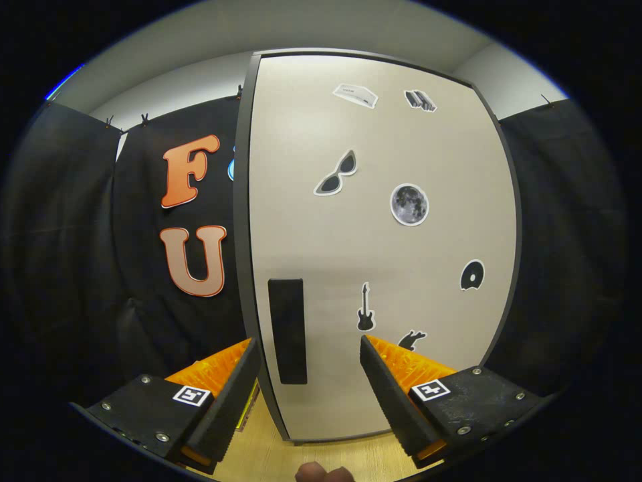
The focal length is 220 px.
farther from lens, pixel x=310, y=193 or pixel x=188, y=301 = pixel x=188, y=301
larger camera distance pixel x=156, y=197 or pixel x=332, y=314 = pixel x=156, y=197
camera-to-pixel x=188, y=291 distance (inches) = 25.0
pixel x=334, y=306 distance from lens (inches) = 9.2
pixel x=279, y=379 camera distance (inches) = 9.1
pixel x=156, y=197 to pixel x=188, y=291 dist (inches) = 16.2
